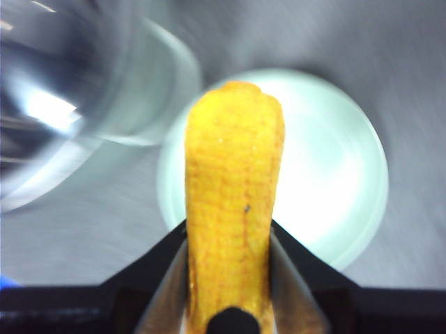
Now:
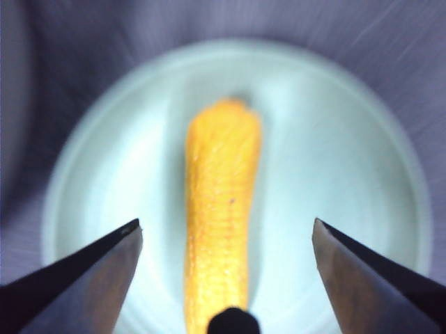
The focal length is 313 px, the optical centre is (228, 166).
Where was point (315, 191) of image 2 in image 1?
[316, 157]
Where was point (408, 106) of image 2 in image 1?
[388, 111]
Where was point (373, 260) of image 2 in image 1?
on the gripper
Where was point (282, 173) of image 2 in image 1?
[297, 143]
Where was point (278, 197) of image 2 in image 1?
[292, 158]
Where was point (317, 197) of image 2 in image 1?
[317, 161]
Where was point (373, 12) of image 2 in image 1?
[378, 44]
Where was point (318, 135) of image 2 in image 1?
[325, 122]
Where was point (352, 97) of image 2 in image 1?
[349, 103]
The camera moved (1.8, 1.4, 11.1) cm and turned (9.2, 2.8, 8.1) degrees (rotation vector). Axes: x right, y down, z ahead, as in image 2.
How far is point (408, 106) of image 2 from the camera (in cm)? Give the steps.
Match in image 1: (388, 111)
Lens distortion: small
Without the rotation = (388, 111) rotated by (-9.2, -2.8, -8.1) degrees = (361, 142)
Disparity in x = 361 - 408 = -47 px
Pixels from centre = 361 - 228 = 133 px
Depth = (focal length * move right - pixels from centre * move ahead) / disparity = (313 * 1.8 - 133 * 11.1) / (-47) = (563.4 - 1476.3) / (-47) = -912.9 / (-47) = 19.4 cm
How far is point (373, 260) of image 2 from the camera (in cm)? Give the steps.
Match in image 1: it moves with the camera, so can't triangulate
Depth: about 9.7 cm
